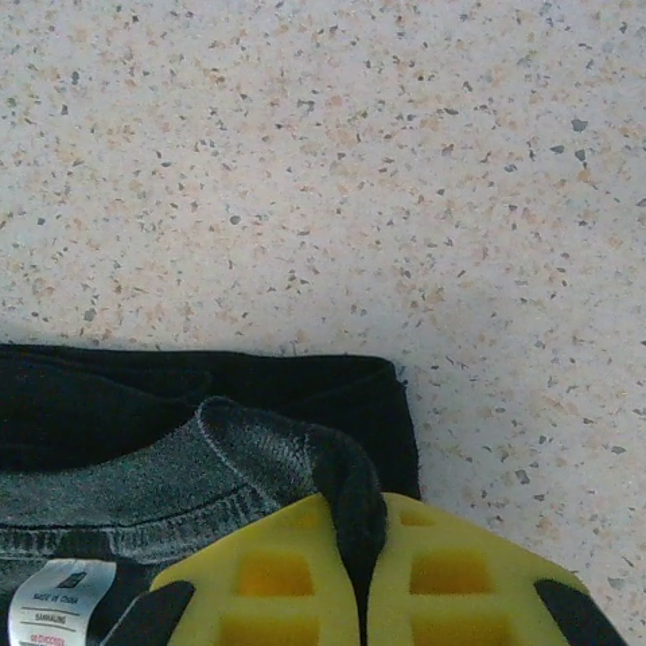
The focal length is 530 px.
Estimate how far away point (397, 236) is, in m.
0.164
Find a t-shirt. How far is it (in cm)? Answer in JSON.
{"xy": [124, 404], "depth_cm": 16.9}
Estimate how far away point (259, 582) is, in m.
0.072
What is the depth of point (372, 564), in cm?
6.8
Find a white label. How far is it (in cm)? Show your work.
Location: (57, 599)
Edges: (11, 602), (98, 602)
Apparent size = 98 - 11 = 87 px
True size ≈ 2.4 cm
Depth = focal length · true size / apparent size = 530 · 2.4 / 87 = 14.6 cm
